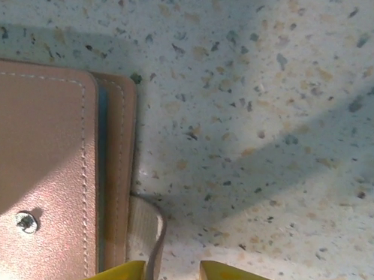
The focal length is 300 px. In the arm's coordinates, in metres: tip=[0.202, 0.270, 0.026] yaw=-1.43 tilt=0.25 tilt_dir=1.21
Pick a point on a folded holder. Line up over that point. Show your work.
Folded holder: pixel (10, 148)
Going straight down, the gripper lands at: (182, 245)
Error right in the picture ≈ -0.053 m
Error up in the picture ≈ 0.039 m
Picture right, in the arm's axes = (cos(yaw), sin(yaw)) = (cos(-1.43), sin(-1.43)) = (0.140, -0.990)
Picture up, in the arm's axes = (-sin(yaw), cos(yaw)) = (0.990, 0.140)
Move = error right × picture right + error up × picture up = -0.053 × (0.140, -0.990) + 0.039 × (0.990, 0.140) = (0.031, 0.058) m
Goal = tip + move = (0.202, 0.270) + (0.031, 0.058) = (0.233, 0.328) m
Distance to move = √(0.031² + 0.058²) = 0.066 m
Already lined up (within 0.02 m)? 0.066 ≥ 0.02, so no
